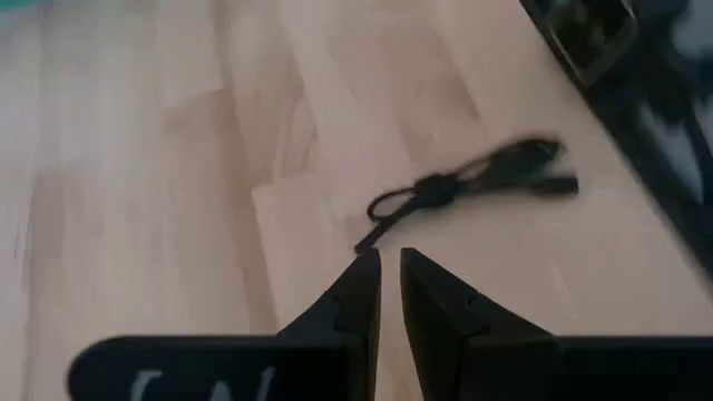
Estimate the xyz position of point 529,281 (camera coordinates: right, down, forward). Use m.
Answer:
(0.082, 0.037, 0.173)

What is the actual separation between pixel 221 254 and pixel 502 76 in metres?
0.19

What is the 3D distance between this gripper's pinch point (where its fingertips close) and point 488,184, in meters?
0.10

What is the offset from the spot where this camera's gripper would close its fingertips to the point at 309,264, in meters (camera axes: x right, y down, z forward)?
(-0.036, 0.013, 0.080)

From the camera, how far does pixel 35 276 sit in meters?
0.21

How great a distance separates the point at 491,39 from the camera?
225 mm

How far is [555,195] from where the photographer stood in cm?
18.6

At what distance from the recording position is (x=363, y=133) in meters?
0.21

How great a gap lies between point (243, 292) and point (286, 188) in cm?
6.1

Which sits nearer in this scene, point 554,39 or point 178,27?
point 554,39

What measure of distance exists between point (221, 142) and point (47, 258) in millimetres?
122

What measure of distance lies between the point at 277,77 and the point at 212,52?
2.25 inches

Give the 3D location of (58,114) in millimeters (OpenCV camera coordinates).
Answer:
(-211, -63, 250)

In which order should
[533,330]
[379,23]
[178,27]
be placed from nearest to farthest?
[533,330] → [379,23] → [178,27]

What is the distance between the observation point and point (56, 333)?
19.4 cm

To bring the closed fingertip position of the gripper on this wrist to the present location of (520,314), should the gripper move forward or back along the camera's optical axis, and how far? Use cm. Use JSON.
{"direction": "forward", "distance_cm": 5.9}

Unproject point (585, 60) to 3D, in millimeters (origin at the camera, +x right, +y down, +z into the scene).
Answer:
(124, -78, 196)

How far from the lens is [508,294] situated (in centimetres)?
17.2

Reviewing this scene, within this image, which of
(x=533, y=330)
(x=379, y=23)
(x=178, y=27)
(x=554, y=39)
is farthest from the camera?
(x=178, y=27)

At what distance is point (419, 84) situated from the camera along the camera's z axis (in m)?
0.22

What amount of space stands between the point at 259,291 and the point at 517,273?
13.1cm

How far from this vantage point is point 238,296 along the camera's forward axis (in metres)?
0.19

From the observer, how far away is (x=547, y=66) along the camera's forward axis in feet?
0.70

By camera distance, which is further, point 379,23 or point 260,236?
point 379,23

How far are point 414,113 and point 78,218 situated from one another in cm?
21.4

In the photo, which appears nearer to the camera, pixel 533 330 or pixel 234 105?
pixel 533 330

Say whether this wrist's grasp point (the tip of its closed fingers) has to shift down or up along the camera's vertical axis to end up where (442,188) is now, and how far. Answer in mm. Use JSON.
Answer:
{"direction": "up", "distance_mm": 27}
